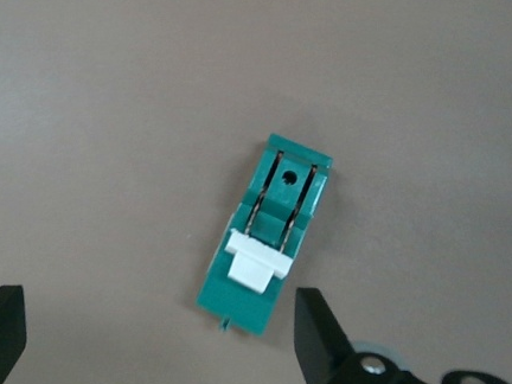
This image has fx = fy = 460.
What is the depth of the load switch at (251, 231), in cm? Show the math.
Actual size ~ 4.4 cm
Edge pixels: (227, 221), (297, 251)
Apparent size = sqrt((297 - 227)**2 + (251 - 221)**2) = 76 px
Distance = focal length * actual size / apparent size = 460 * 4.4 / 76 = 26.6 cm
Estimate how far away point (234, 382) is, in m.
0.28
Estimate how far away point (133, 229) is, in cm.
31.4
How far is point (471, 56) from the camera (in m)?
0.33
